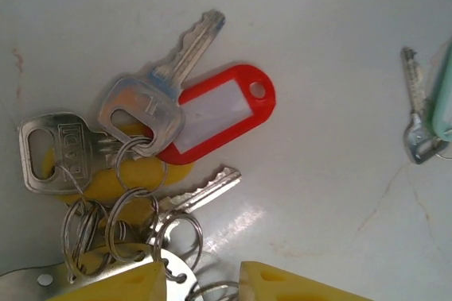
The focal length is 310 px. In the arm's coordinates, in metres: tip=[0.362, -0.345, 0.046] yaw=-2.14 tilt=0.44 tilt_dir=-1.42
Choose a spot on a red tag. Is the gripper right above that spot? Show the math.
Red tag: pixel (224, 106)
Spot straight below the gripper: (181, 246)
Offset right in the picture ≈ 0.016 m
Offset up in the picture ≈ 0.051 m
Picture right, in the arm's axes = (cos(yaw), sin(yaw)) = (cos(-2.14), sin(-2.14)) = (-0.539, -0.842)
Picture up, in the arm's axes = (-sin(yaw), cos(yaw)) = (0.842, -0.539)
Move = offset right · picture right + offset up · picture up = 0.016 · (-0.539, -0.842) + 0.051 · (0.842, -0.539) = (0.034, -0.041) m
Target = tip + move = (0.362, -0.345) + (0.034, -0.041) = (0.396, -0.386) m
Length of the move = √(0.034² + (-0.041)²) = 0.053 m
Lined up (within 0.02 m)? 0.053 ≥ 0.02, so no
